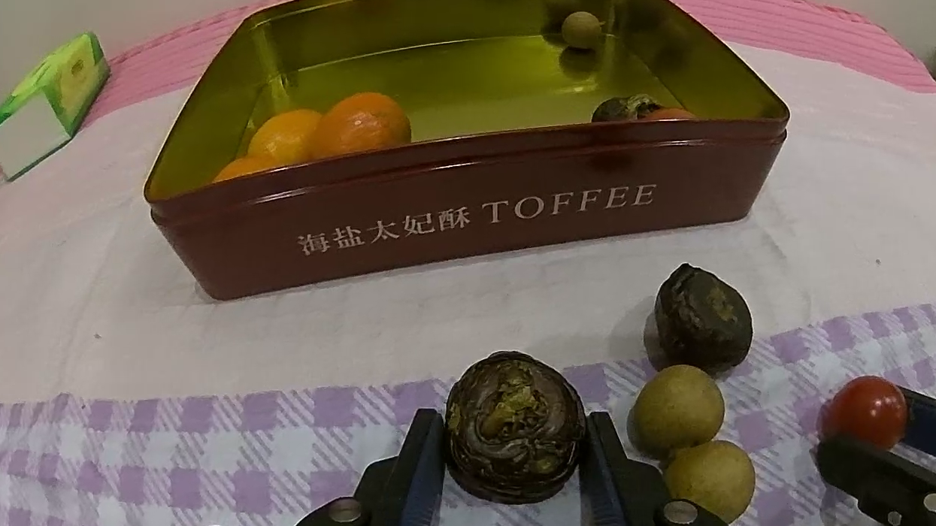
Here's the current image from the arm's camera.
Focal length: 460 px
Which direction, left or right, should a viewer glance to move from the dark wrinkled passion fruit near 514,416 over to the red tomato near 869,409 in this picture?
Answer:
right
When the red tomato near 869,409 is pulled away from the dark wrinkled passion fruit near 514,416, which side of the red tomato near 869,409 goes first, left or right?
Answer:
right
